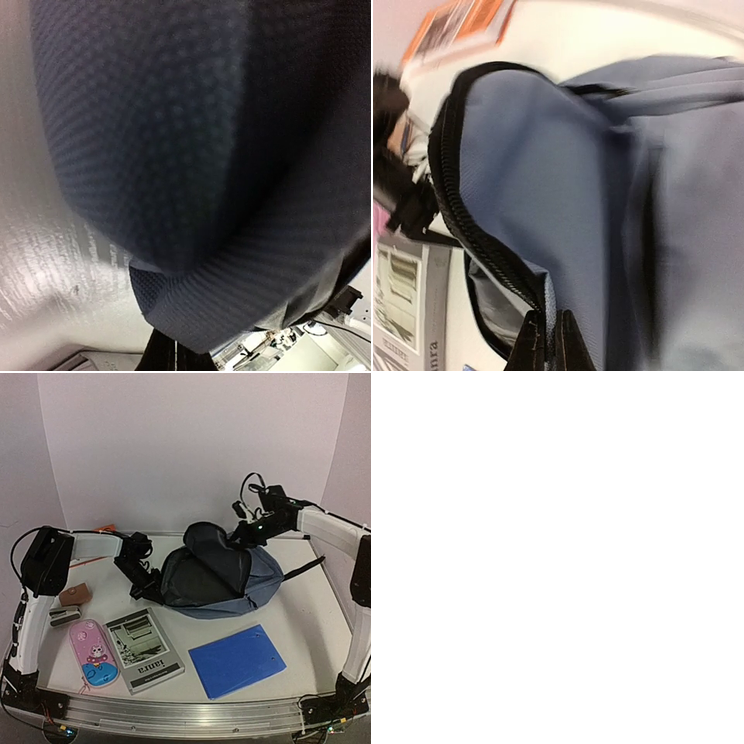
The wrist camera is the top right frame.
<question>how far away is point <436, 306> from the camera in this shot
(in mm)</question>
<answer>314 mm.</answer>
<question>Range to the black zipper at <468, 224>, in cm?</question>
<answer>9.6 cm.</answer>
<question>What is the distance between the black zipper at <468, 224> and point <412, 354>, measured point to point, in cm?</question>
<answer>34.5 cm.</answer>
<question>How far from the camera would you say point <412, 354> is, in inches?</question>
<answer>11.4 in.</answer>
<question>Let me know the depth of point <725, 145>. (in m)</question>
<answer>0.214 m.</answer>
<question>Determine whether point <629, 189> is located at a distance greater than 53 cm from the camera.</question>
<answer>No.</answer>
